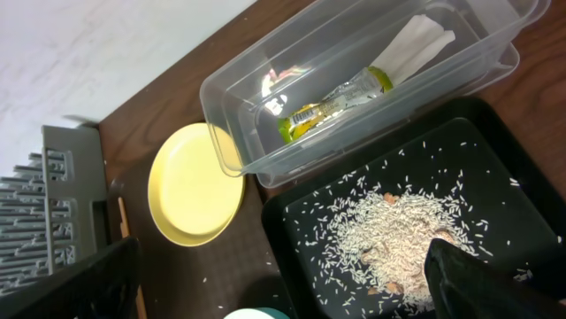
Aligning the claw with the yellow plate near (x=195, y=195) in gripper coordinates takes 13.4 cm to the left and 16.8 cm down.
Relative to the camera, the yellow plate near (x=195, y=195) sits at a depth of 44.8 cm.
